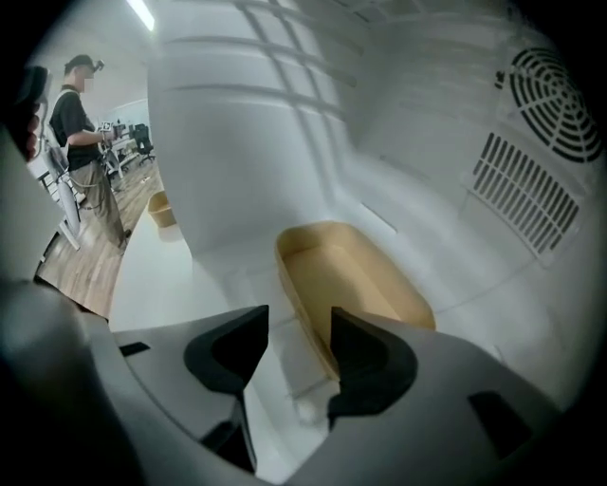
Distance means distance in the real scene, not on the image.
The straight-line distance between pixel (364, 233) and pixel (345, 252) is 3.5 cm.
Measured from the camera, the shallow tan container at (354, 280) is 16.0 cm away.
Pixel (363, 264) is at a depth of 16.6 cm.
In this image, the depth of pixel (345, 252) is roughly 18.5 cm.
The range from the camera to pixel (368, 142) is 13.9 cm.
From the viewpoint of this photo, pixel (371, 218) is 16.7 cm away.
